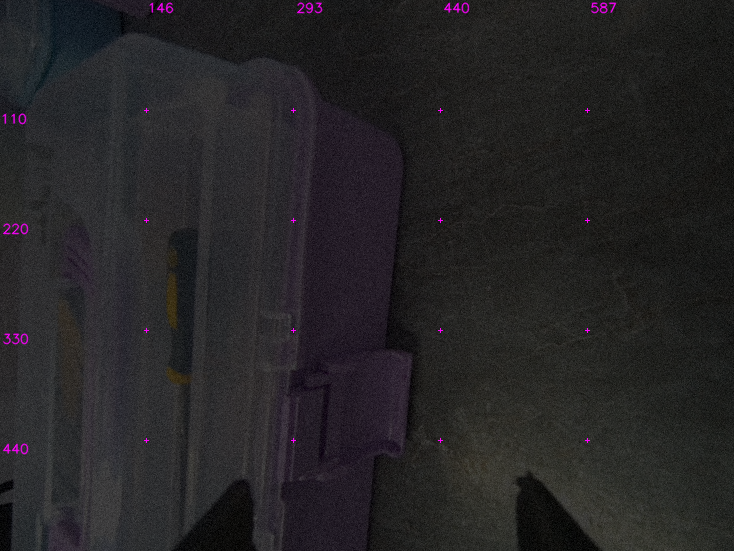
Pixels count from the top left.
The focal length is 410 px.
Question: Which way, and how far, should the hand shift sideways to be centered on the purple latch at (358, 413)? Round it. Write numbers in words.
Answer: one centimetre to the left

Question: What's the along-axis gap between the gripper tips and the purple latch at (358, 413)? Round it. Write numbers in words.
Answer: seven centimetres

